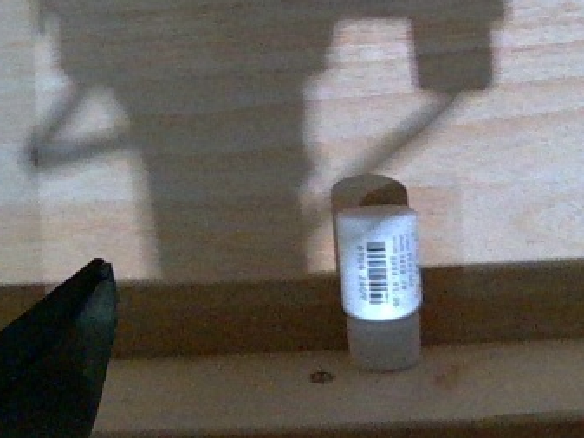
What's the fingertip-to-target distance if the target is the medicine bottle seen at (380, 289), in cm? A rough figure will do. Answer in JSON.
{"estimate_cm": 15}
